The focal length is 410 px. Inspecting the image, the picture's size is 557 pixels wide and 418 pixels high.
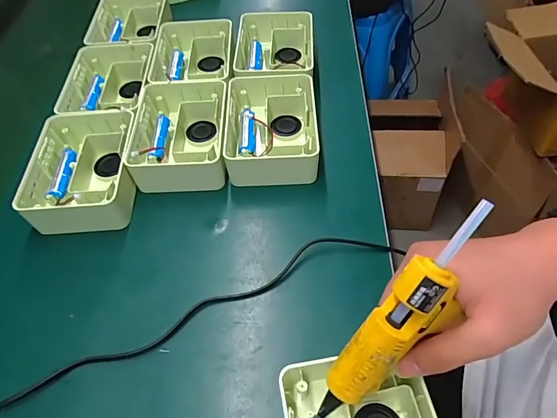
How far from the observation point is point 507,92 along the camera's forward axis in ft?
3.208

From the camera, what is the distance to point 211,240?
43.5cm

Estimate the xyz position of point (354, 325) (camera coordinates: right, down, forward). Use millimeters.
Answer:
(70, 106, 372)

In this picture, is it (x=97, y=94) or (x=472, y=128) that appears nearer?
(x=97, y=94)

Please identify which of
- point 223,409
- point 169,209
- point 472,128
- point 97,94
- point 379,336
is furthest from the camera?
point 472,128

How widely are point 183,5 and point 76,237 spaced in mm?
500

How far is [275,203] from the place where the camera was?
1.518 ft

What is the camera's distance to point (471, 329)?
270mm

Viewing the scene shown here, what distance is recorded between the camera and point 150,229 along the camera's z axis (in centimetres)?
44.9

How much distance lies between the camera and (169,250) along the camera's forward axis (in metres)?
0.431

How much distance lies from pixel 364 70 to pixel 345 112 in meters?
0.885

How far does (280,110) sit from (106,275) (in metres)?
0.285

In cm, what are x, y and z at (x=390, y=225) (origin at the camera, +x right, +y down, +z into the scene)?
(35.2, 5.1, 128.0)

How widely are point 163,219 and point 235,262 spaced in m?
0.102

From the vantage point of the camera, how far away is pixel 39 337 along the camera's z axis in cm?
37.2

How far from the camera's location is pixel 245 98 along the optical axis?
0.527 metres

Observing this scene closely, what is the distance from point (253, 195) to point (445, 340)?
26.3 centimetres

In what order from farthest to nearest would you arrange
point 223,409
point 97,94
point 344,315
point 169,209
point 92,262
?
point 97,94
point 169,209
point 92,262
point 344,315
point 223,409

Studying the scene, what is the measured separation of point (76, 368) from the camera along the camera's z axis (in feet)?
1.168

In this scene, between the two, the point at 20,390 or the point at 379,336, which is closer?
the point at 379,336

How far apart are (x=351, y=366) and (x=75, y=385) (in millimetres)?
238

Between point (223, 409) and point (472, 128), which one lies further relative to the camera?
point (472, 128)

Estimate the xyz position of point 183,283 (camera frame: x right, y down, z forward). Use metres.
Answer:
(-0.093, 0.074, 0.403)
